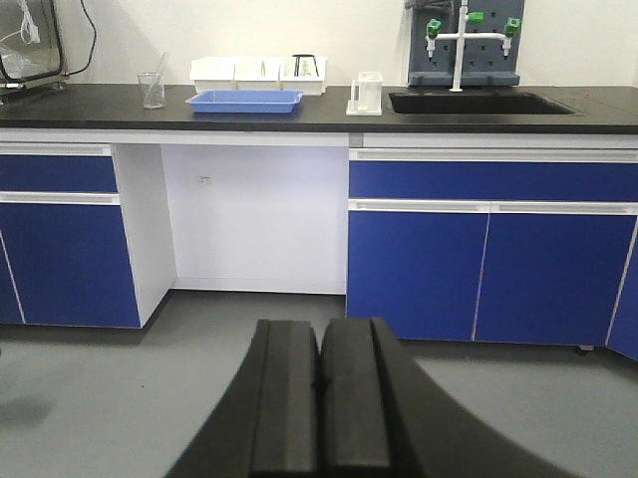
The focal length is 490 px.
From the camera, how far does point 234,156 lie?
1.726m

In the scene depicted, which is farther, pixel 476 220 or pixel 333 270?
pixel 333 270

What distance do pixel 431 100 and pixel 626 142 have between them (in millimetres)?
656

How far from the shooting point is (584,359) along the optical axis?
1.531 m

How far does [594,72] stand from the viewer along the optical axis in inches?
73.49

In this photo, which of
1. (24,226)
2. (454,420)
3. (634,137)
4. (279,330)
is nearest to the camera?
(454,420)

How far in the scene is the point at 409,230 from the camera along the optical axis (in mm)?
1399

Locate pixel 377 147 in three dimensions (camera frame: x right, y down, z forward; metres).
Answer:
(0.157, -0.206, 1.313)

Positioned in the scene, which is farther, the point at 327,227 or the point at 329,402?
the point at 327,227

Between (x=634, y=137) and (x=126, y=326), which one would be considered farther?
(x=126, y=326)

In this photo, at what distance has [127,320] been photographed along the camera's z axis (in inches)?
62.86

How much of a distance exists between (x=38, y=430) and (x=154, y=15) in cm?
148.6

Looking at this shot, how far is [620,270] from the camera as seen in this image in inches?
54.66

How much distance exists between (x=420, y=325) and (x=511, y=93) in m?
0.886

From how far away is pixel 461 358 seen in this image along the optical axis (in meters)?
1.559

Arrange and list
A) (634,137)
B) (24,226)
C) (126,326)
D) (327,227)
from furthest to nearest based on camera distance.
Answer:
(327,227), (126,326), (24,226), (634,137)

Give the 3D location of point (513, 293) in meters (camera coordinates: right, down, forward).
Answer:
(0.570, 0.200, 1.446)

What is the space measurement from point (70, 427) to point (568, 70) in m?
2.031

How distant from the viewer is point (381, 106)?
150.3 centimetres

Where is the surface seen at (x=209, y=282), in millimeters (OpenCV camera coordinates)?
(-422, 225, 1926)

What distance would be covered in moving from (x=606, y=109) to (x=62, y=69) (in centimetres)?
187.9

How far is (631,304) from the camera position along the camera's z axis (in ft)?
4.549

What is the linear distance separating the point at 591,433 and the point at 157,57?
192.6 cm
